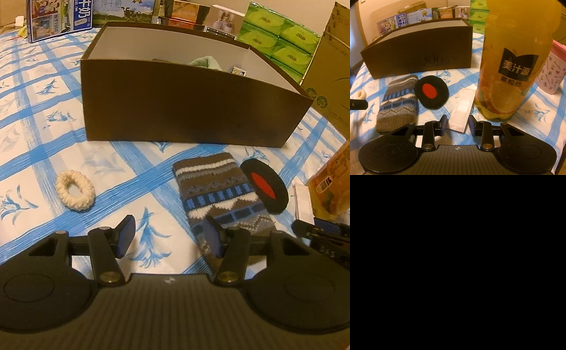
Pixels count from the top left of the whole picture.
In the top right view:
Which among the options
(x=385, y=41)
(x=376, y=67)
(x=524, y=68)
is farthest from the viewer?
(x=376, y=67)

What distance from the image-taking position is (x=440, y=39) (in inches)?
8.02

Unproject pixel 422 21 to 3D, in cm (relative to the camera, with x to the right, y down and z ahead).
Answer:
(-31.0, -63.4, 68.6)

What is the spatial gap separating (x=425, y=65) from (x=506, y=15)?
232 mm

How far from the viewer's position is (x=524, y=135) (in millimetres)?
66

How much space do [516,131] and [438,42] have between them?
225 mm

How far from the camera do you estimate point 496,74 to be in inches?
4.13

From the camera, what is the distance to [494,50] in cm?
9.2

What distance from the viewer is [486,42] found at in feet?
0.323

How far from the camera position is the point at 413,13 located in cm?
63.4

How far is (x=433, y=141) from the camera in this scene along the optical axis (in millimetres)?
68

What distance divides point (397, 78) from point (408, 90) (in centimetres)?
10.7

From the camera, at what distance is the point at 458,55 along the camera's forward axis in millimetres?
240

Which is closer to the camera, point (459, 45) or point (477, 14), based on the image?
point (459, 45)

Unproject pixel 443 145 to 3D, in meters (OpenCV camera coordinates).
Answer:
(-0.010, 0.037, 0.063)

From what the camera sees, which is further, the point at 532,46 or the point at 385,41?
the point at 385,41

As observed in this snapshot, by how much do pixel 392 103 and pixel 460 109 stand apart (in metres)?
0.138
